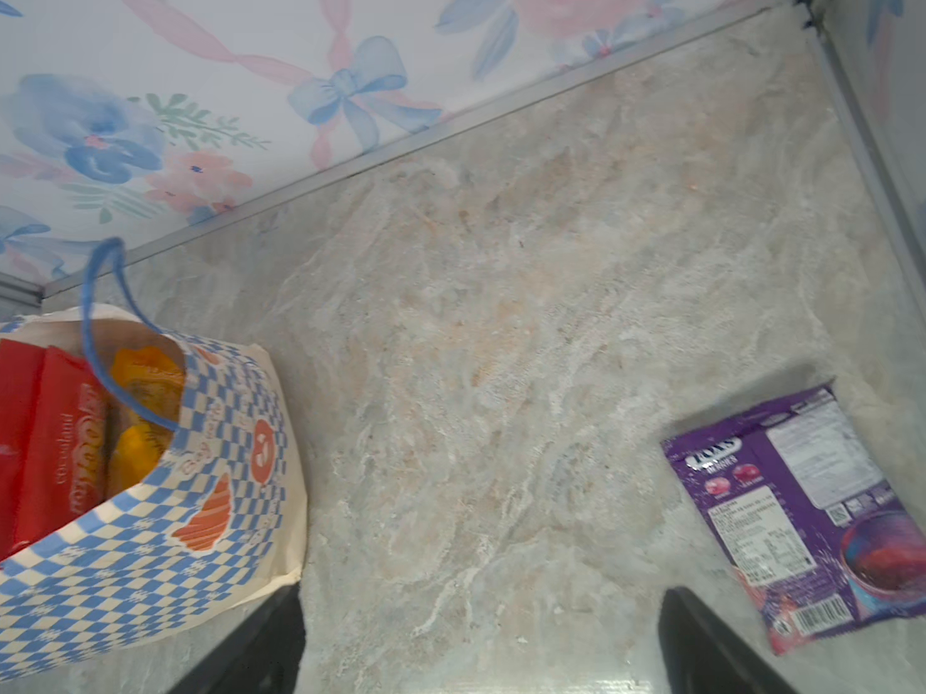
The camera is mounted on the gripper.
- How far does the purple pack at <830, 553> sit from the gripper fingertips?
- Approx. 33.5 centimetres
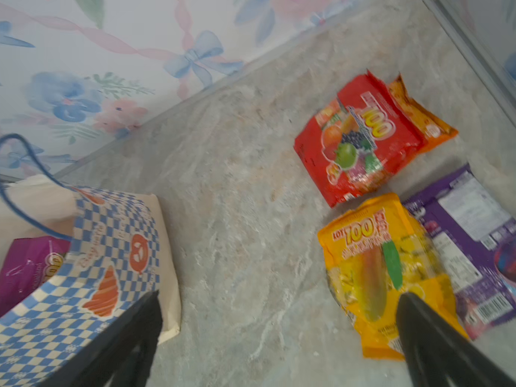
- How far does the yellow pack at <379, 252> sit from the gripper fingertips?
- Approx. 27.5 centimetres
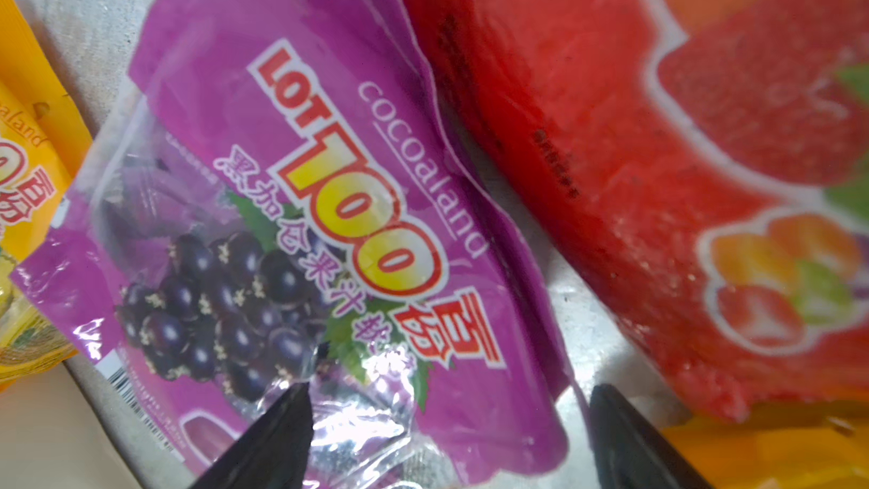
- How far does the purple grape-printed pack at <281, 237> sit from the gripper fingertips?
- Approx. 6.2 centimetres
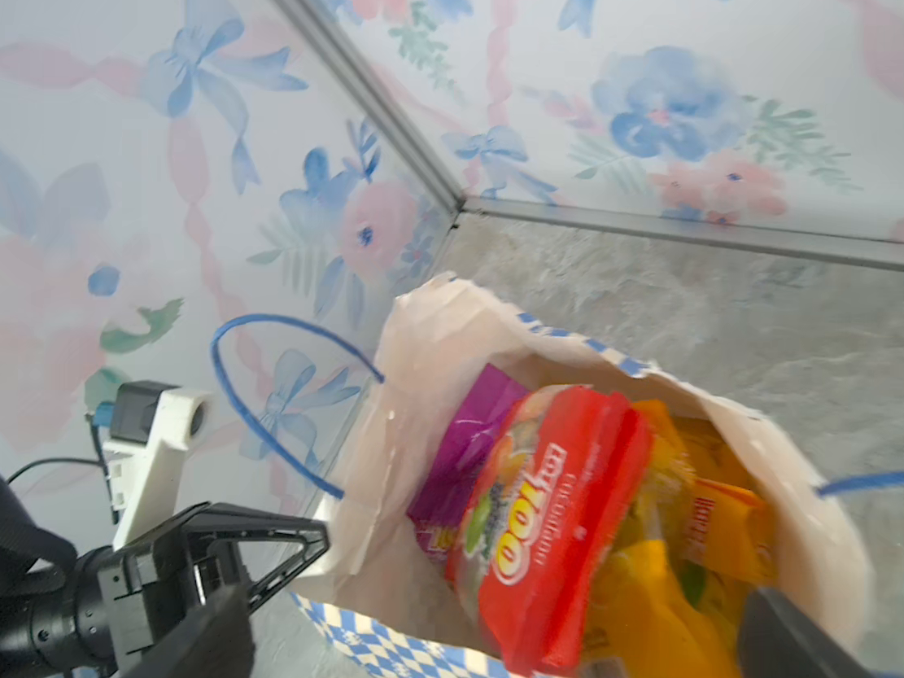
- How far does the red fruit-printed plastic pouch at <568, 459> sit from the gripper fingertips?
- Approx. 19.8 centimetres
